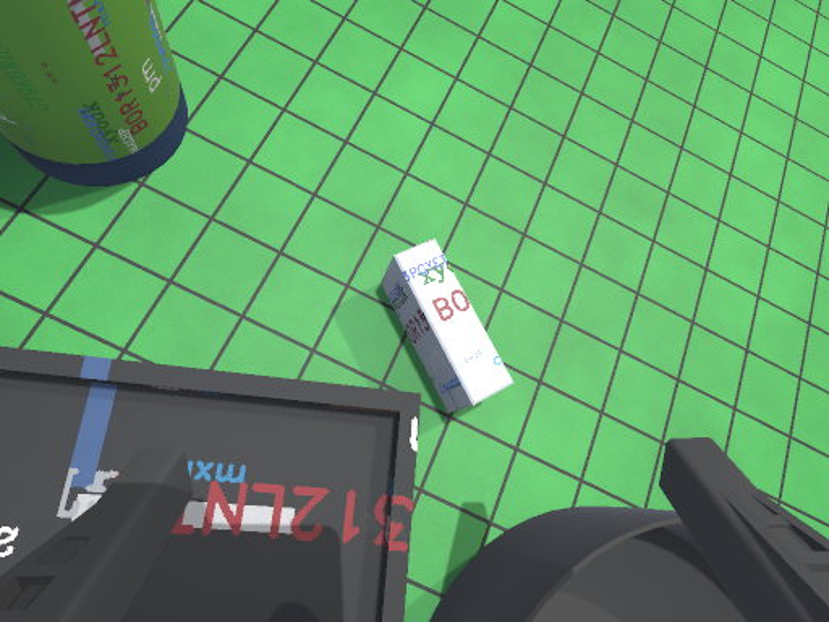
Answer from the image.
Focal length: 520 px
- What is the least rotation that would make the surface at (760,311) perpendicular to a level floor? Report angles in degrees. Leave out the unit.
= 90
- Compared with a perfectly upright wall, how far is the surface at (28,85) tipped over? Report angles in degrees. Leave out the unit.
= 0
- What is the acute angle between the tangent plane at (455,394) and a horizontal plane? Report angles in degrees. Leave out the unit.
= 90
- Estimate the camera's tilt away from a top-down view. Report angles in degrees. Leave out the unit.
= 20
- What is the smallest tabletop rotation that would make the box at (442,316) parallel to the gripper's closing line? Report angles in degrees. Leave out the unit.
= 63
